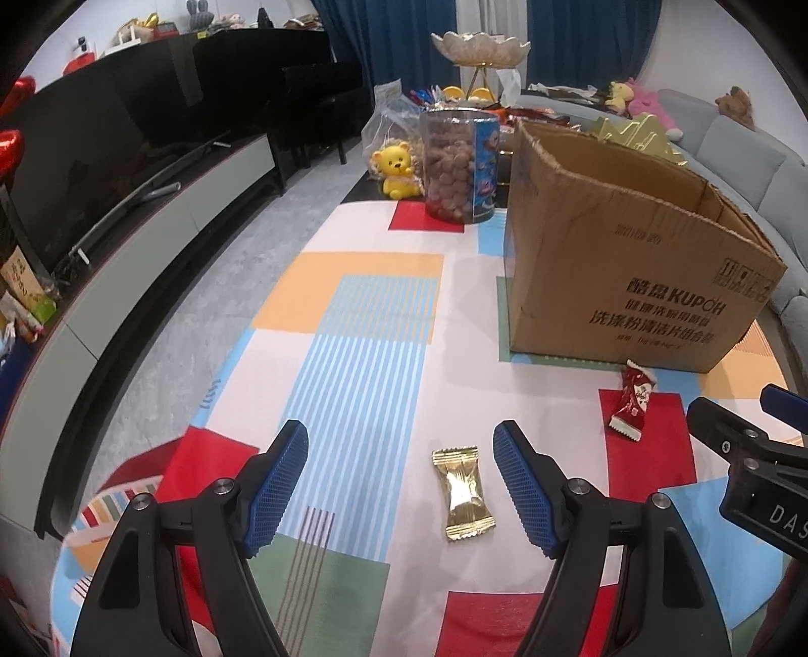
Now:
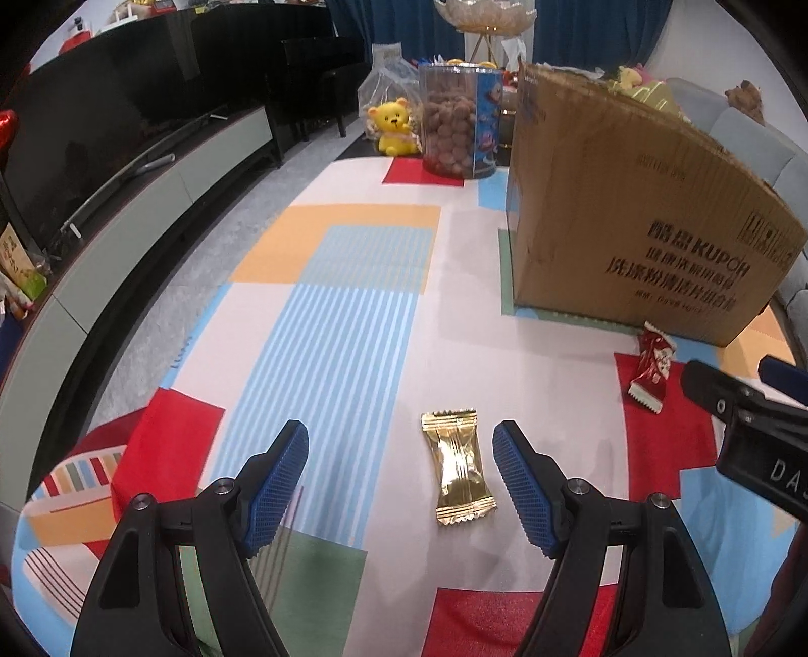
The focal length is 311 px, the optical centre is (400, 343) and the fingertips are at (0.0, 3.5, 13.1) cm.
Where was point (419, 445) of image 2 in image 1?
[431, 476]
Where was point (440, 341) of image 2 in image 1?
[446, 386]
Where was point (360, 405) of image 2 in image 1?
[380, 443]
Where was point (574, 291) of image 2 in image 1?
[563, 338]
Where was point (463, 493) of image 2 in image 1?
[467, 514]
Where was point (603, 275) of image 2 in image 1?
[588, 325]
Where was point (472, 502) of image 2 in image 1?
[475, 521]
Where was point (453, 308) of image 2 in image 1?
[457, 356]
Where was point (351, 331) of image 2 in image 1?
[368, 379]
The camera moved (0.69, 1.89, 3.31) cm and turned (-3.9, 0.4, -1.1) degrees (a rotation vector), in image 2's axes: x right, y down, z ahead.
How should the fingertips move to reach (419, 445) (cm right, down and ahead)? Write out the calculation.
In image 1: (431, 476)
Lens distortion: small
Corrected for the turn = (431, 476) rotated by (3.9, -0.4, 1.1) degrees = (426, 452)
Shift in x = 426 - 419 = 7 px, too small to triangulate
Depth by eye ≈ 16.2 cm
Right of the camera ≈ 1.0 cm
Down from the camera ≈ 5.5 cm
From the fingertips = (right, down, depth) - fingertips = (1.0, 5.5, 16.2) - (0.0, 3.5, 13.1) = (1.0, 2.0, 3.1) cm
Is that point where the fingertips would close? no
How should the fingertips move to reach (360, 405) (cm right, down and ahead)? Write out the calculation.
In image 1: (380, 443)
Lens distortion: small
Corrected for the turn = (380, 443) rotated by (3.9, -0.4, 1.1) degrees = (377, 420)
Shift in x = 377 - 360 = 17 px
Pixels from centre = 377 - 400 = -23 px
Depth = (focal length * move right - pixels from centre * move ahead) / shift = (311 * 0.69 - (-23) * 3.31) / 17 = (214.59 - (-76.13)) / 17 = 290.72 / 17 = 17.1 cm
Right of the camera = (x - centre x) * depth / focal length = (360 - 400) * 17.1 / 311 = -2.2 cm
Down from the camera = (y - centre y) * depth / focal length = (405 - 343) * 17.1 / 311 = 3.4 cm
From the fingertips = (right, down, depth) - fingertips = (-2.2, 3.4, 17.1) - (0.0, 3.5, 13.1) = (-2.2, -0.1, 4.0) cm
Is that point where the fingertips would close? no
